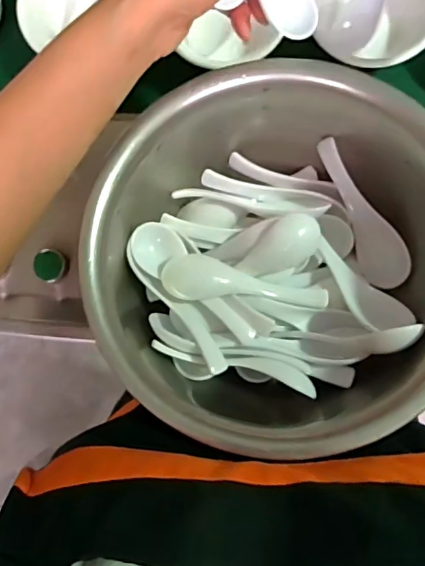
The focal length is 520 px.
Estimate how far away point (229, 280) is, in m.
0.36
